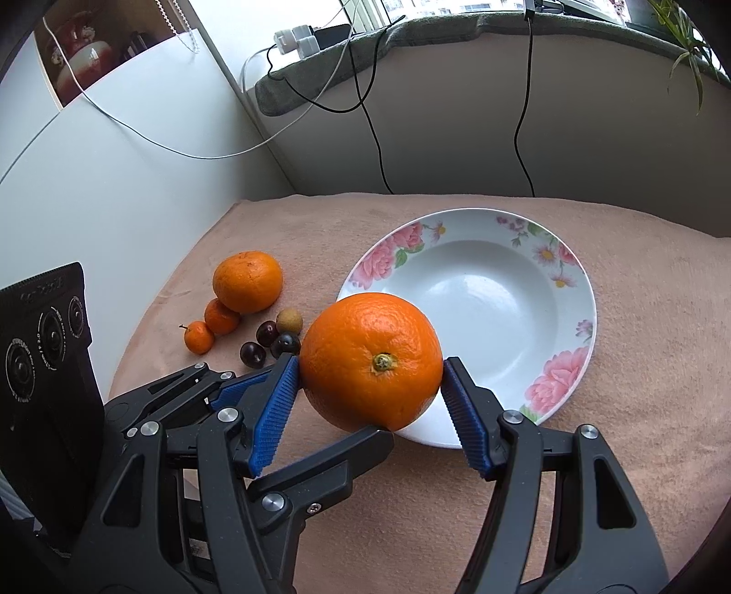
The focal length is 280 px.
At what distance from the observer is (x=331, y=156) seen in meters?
0.489

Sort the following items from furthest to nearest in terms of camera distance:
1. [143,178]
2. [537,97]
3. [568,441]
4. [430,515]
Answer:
1. [143,178]
2. [537,97]
3. [430,515]
4. [568,441]

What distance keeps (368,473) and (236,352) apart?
183mm

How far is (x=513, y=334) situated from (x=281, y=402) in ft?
0.502

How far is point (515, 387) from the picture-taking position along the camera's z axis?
141 mm

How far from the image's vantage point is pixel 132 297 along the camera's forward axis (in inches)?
13.70

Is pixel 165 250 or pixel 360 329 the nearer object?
pixel 360 329

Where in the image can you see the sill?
(378,32)

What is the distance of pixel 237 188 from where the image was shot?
50.2cm

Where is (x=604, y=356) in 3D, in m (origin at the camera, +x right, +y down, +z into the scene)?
(0.161, 0.046, 0.136)

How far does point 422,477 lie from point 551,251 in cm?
17.4

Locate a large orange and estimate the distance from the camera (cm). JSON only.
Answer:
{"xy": [365, 329], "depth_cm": 9.8}

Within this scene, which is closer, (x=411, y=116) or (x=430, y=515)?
(x=430, y=515)

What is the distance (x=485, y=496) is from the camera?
11.7 cm

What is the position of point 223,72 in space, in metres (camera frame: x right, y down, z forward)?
(-0.291, -0.439, 0.388)

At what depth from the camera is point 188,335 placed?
0.264 m

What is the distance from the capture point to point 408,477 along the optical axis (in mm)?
140

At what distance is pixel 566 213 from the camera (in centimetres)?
21.6

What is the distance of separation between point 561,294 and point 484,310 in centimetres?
5.9

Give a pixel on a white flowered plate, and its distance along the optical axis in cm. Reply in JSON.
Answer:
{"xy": [480, 292], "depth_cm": 20.0}
